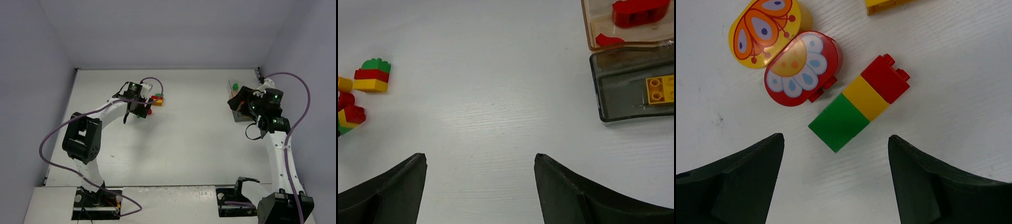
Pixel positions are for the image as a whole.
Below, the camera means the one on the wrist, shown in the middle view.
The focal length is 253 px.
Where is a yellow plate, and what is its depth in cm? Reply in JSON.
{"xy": [667, 89], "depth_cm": 28.2}
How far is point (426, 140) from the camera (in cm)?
44.2
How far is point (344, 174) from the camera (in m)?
0.521
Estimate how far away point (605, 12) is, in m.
0.337
